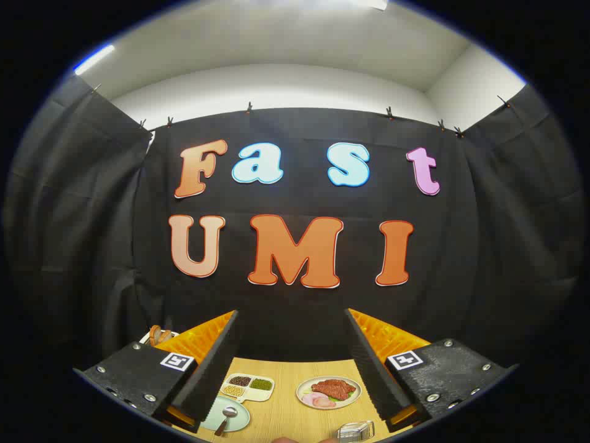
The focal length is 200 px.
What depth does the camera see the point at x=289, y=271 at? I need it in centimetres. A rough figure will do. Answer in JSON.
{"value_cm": 75}

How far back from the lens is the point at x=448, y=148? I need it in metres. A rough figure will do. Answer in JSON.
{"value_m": 0.78}

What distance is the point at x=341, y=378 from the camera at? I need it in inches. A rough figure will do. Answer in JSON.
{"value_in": 18}

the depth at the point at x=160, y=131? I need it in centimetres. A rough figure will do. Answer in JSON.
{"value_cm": 90}

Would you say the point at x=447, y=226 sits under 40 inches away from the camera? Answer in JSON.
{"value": true}

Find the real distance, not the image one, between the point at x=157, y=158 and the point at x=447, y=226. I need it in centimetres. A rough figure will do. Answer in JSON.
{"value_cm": 150}

